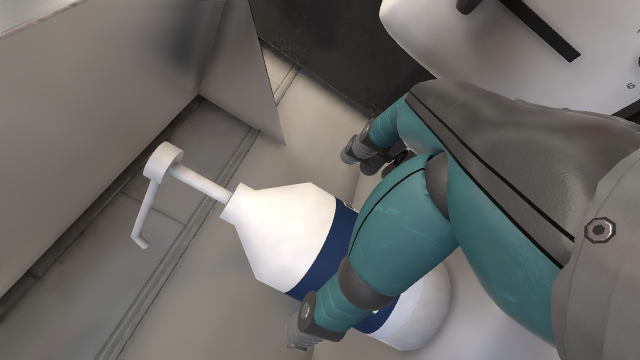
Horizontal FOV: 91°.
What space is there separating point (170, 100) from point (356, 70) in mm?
415

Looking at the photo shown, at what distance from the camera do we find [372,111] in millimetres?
787

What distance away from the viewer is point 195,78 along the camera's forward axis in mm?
528

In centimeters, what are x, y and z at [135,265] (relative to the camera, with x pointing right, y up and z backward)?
(-24.2, -11.2, -41.1)

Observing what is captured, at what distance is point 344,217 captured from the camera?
0.269 metres

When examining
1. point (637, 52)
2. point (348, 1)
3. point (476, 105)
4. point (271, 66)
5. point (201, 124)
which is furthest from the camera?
point (271, 66)

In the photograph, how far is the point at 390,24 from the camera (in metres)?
0.243

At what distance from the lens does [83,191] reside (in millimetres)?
374

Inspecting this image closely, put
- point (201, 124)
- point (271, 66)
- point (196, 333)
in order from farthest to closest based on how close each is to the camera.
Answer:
point (271, 66) → point (201, 124) → point (196, 333)

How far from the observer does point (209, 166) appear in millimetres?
534

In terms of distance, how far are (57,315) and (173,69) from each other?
322mm

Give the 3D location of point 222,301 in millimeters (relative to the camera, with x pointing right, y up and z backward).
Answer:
(-136, -169, -436)

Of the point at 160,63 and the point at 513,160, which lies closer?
the point at 513,160

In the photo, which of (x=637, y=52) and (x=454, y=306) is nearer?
(x=637, y=52)

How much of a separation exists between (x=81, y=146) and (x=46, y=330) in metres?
0.207

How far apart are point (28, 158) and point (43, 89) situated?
6.5 centimetres

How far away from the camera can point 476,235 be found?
0.222 feet

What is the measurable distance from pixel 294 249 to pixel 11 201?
0.781 feet

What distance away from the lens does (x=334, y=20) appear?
65.2 cm

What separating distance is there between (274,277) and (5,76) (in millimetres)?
218

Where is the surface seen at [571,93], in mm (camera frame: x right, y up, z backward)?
(179, 62, -224)

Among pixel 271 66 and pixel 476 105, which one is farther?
pixel 271 66

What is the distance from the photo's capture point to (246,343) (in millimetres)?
425
